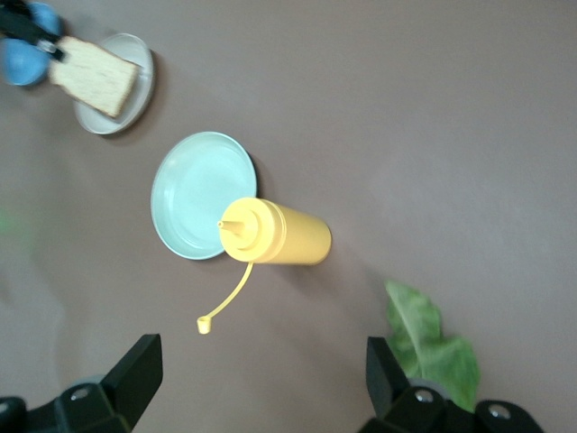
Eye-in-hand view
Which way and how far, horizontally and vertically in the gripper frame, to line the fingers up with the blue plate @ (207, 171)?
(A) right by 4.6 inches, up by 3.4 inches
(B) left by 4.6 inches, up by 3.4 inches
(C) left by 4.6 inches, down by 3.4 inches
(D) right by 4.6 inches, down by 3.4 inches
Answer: (B) left by 4.6 inches, up by 3.4 inches
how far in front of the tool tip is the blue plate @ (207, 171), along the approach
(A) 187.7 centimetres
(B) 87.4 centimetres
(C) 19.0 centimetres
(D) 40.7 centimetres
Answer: (D) 40.7 centimetres
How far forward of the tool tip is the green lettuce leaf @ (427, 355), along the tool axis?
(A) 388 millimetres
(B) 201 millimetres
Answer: (B) 201 millimetres
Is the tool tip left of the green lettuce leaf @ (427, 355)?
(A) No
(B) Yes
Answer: (B) Yes
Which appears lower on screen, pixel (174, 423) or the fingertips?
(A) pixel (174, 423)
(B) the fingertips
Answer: (A) pixel (174, 423)
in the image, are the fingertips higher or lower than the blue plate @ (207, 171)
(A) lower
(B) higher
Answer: (A) lower
